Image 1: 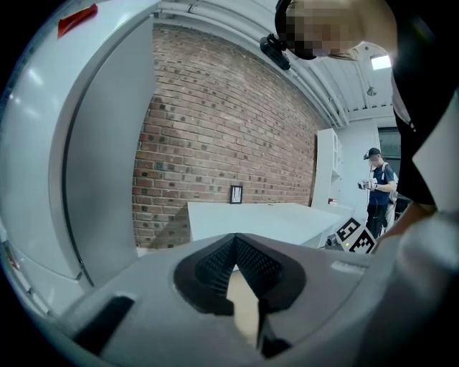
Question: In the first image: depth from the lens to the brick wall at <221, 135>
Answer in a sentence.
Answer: The camera's distance to the brick wall at <221, 135> comes out to 0.809 meters.

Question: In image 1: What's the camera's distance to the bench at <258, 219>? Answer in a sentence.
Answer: In camera coordinates, the bench at <258, 219> has a depth of 0.625 meters.

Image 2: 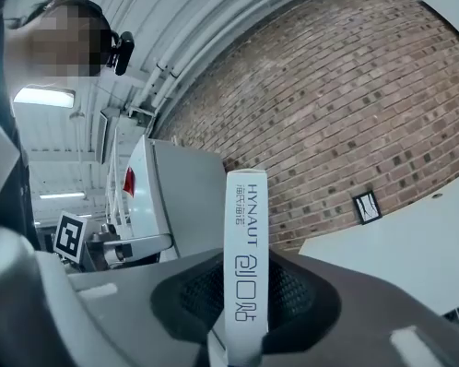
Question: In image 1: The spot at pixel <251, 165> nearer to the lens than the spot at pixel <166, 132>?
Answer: No

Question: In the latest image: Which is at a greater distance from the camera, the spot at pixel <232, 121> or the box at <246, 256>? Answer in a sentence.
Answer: Comparing how far the spot at pixel <232, 121> and the box at <246, 256> are from the camera, the farther is the spot at pixel <232, 121>.

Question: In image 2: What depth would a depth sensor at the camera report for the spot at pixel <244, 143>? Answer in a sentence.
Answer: The camera is separated from the spot at pixel <244, 143> by 0.980 meters.

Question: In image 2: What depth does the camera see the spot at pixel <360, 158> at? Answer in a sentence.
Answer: From the lens, the spot at pixel <360, 158> is about 0.513 meters away.

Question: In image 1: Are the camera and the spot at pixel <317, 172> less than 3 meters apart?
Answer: Yes

